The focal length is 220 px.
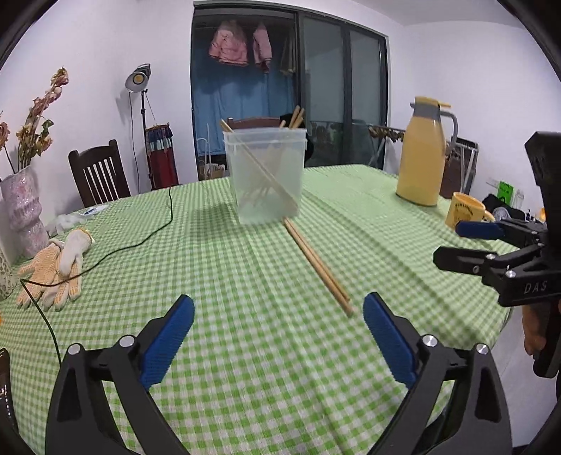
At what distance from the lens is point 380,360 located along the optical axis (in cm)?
16.4

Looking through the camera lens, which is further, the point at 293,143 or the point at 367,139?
the point at 367,139

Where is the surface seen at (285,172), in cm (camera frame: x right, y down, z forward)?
(0.9, -10.3, 39.2)

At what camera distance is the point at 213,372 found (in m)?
0.158

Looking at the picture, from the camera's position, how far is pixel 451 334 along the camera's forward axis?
16.9 centimetres

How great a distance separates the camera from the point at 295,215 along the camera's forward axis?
44.3 centimetres

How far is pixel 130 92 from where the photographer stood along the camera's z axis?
45.98 inches

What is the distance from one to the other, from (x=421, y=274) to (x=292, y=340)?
0.209 meters

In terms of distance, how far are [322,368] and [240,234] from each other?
26.9 centimetres

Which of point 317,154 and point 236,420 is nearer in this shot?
point 236,420

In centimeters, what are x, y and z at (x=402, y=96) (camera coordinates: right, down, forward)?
(166.7, -180.4, 220.8)

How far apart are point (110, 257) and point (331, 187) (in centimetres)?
58.5

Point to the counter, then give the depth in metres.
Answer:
[217, 266], 0.300 metres

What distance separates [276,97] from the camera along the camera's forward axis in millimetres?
2896

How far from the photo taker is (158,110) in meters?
1.415

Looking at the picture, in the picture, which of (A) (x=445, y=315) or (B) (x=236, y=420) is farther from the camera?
(A) (x=445, y=315)

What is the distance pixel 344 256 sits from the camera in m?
0.319

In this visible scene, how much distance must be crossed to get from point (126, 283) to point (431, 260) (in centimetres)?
48.8
